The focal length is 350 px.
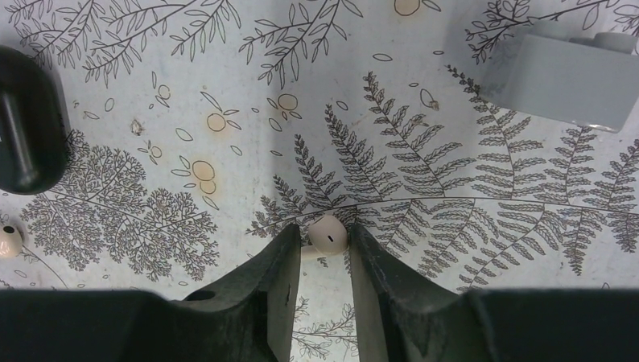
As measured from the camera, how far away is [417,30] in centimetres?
12.2

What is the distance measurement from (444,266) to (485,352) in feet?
0.41

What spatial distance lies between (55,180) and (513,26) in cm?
20.8

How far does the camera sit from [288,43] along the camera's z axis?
0.13 m

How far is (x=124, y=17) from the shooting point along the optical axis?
5.73 inches

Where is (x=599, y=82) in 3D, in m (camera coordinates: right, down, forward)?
(0.072, -0.025, 0.087)

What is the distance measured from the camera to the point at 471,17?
117mm

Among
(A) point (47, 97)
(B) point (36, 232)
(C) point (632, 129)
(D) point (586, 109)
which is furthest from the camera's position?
(B) point (36, 232)

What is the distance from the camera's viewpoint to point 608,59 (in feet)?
0.28

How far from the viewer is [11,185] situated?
0.536 feet

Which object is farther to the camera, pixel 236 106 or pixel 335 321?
pixel 335 321

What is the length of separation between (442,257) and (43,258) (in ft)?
0.73

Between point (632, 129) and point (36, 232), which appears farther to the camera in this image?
point (36, 232)

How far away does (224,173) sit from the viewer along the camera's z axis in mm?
158

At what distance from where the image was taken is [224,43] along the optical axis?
139 millimetres

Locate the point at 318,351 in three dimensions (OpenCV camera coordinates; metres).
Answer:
(-0.001, 0.089, 0.179)

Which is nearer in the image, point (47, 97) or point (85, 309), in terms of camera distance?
point (85, 309)

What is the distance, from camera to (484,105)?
0.407 ft

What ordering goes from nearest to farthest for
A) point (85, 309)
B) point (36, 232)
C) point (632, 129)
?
point (85, 309), point (632, 129), point (36, 232)

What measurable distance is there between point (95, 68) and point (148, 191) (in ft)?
0.20

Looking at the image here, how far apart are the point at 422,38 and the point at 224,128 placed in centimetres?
8.7

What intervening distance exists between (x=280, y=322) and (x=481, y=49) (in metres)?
0.11

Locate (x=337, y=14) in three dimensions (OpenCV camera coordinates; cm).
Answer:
(0.7, -6.0, 12.6)
